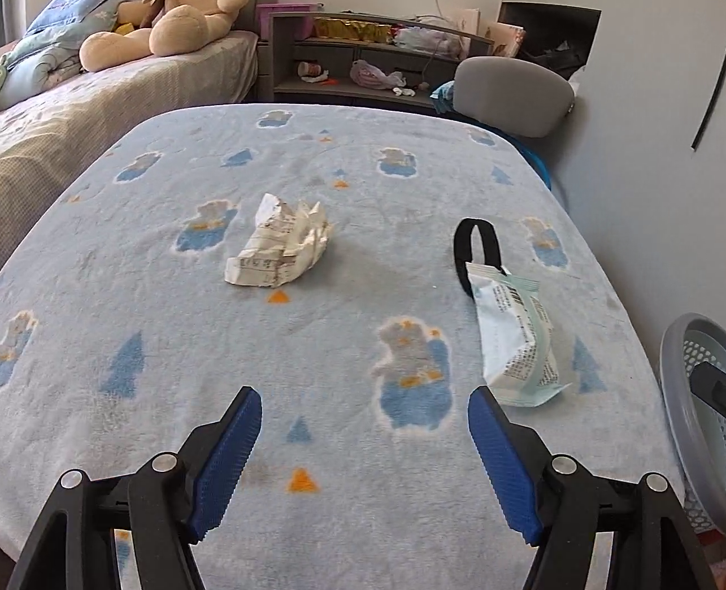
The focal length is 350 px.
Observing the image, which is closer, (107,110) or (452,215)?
(452,215)

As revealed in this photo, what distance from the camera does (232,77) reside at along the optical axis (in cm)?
108.8

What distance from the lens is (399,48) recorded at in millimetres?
1276

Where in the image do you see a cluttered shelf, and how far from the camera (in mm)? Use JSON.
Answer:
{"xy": [380, 54], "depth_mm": 1268}

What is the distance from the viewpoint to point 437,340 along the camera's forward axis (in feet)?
0.779

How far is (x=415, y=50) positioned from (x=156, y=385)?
63.92 inches

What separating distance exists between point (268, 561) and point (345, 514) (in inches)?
1.90

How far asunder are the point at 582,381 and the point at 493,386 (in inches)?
3.83

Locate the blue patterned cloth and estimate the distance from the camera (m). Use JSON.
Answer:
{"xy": [194, 379], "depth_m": 0.196}

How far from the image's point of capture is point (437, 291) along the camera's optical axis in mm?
271

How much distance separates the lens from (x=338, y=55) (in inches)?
49.87

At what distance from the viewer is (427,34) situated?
48.25 inches

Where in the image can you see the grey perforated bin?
(702, 424)

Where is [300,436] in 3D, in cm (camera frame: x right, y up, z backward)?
(-3.5, -7.9, -18.2)

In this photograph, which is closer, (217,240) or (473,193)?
(217,240)

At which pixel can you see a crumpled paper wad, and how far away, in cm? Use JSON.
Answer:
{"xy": [281, 249], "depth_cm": 24.6}

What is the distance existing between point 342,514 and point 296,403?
7.0 cm

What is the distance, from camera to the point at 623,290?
23.79 inches

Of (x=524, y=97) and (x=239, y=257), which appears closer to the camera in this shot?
(x=239, y=257)

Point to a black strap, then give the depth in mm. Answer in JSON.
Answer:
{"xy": [473, 249], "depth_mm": 292}

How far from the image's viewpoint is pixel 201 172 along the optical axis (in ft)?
1.199

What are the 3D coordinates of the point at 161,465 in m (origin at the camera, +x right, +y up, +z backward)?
(-0.050, -0.041, -0.067)

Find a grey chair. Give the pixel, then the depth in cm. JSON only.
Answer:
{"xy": [513, 94], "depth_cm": 75.4}
